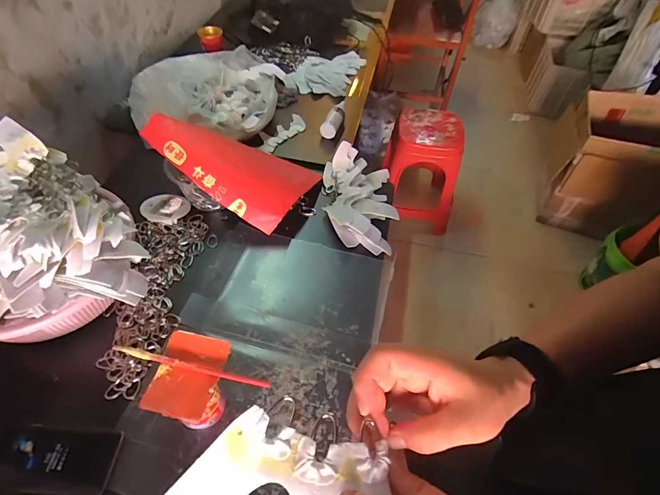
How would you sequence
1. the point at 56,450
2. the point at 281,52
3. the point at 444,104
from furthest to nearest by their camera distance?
1. the point at 444,104
2. the point at 281,52
3. the point at 56,450

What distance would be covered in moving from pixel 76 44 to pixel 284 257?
656 mm

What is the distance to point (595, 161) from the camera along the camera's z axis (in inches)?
64.00

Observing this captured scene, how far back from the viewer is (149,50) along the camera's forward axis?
105.5 cm

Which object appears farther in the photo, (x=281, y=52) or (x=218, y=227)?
(x=281, y=52)

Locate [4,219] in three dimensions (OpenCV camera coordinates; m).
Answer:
(-0.368, -0.032, 0.427)

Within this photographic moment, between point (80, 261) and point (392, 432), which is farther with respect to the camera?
point (80, 261)

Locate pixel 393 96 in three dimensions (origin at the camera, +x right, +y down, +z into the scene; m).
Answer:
(0.370, -0.876, 2.196)

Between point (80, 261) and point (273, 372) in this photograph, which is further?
point (273, 372)

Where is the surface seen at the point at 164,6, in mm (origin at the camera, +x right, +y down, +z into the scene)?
(-468, -682, 1067)

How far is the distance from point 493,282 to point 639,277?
5.196 ft

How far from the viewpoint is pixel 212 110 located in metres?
0.820

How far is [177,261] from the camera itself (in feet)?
2.198

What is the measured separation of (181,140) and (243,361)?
15.91 inches

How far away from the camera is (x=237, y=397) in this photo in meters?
0.535

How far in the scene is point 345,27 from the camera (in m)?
1.329

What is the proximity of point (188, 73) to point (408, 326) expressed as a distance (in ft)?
4.421

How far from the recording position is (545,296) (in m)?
1.799

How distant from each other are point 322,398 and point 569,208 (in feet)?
5.722

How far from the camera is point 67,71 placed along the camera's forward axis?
31.36 inches

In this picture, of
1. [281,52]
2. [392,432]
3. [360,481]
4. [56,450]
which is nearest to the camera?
[360,481]

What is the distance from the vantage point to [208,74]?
3.152ft

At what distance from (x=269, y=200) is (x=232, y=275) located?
149mm
